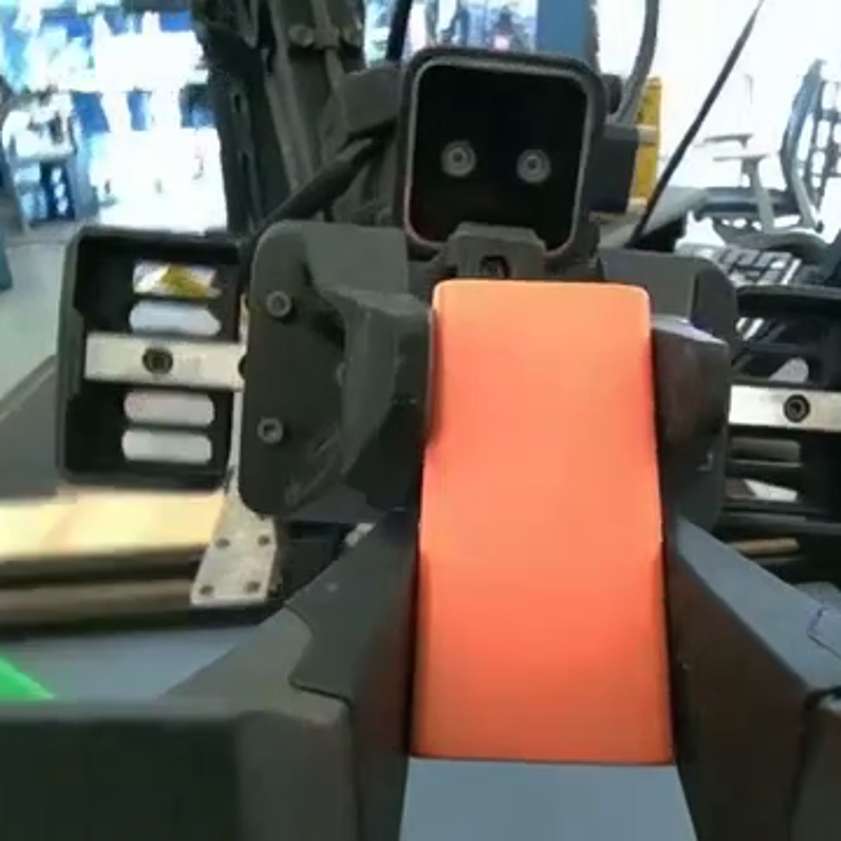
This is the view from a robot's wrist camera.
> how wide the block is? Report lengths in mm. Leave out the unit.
30
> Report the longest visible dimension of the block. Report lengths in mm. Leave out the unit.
58
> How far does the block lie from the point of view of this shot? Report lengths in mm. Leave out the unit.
91
